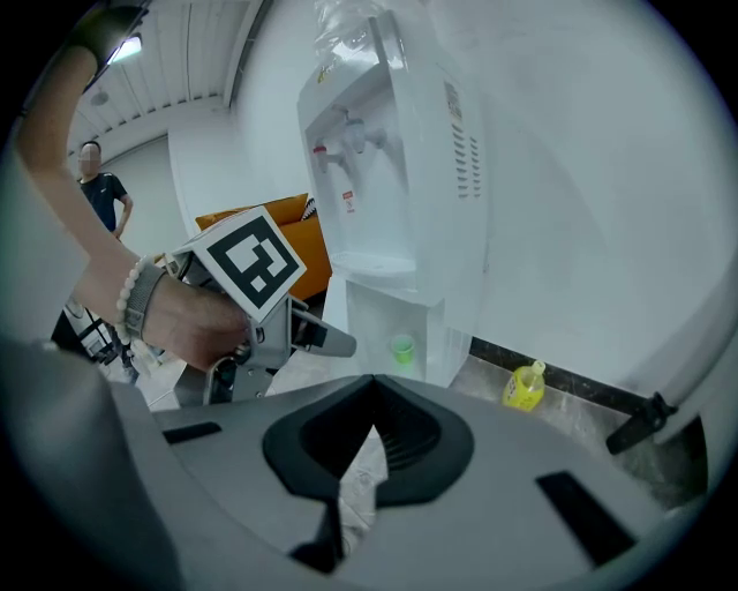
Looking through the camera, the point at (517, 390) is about 33 centimetres away.
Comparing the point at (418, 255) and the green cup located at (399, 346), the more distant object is the green cup located at (399, 346).
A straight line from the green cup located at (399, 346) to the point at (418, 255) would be 37 centimetres long.
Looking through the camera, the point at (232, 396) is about 10 centimetres away.
